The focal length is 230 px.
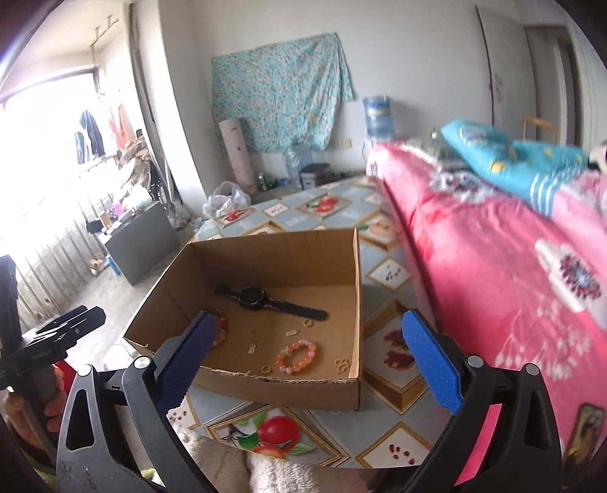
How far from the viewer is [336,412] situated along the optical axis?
0.208 metres

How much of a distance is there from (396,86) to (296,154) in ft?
3.710

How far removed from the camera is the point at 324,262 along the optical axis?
0.347 meters

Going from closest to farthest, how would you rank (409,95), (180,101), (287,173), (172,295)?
(172,295) → (180,101) → (409,95) → (287,173)

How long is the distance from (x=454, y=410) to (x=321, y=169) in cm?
192.2

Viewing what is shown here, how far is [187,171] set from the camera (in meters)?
1.693

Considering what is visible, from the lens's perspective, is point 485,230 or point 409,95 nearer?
point 485,230

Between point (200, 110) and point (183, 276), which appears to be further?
point (200, 110)

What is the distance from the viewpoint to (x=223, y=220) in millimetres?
665

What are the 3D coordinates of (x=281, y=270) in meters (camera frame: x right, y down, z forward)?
(-0.046, 0.034, 0.370)

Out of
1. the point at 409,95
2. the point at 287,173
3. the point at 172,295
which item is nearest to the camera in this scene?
the point at 172,295

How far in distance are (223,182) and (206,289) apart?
1943mm

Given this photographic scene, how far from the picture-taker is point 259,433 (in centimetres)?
19.6

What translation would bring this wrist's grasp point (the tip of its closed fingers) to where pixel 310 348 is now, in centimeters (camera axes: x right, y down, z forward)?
(-0.1, 9.2, 15.3)

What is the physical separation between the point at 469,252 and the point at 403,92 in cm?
201.1

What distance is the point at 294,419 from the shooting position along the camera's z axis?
0.207m

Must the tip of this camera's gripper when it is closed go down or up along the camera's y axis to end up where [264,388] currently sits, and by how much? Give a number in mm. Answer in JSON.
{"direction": "down", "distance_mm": 87}

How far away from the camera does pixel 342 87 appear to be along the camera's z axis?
1680 mm

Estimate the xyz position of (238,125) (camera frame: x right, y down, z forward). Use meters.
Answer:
(-0.653, -1.122, 1.823)

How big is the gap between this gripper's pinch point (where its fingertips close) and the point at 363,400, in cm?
16.4

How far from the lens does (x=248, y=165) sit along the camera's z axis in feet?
6.723

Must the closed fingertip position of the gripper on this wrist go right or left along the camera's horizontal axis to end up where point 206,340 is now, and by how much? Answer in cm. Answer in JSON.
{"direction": "left", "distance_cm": 4.8}

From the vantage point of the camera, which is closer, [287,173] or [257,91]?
[257,91]

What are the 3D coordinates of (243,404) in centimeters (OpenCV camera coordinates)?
(-8.1, 18.8, 22.9)

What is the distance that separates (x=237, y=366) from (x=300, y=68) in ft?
7.188

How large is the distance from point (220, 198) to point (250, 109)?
914mm

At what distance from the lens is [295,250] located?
1.124 ft
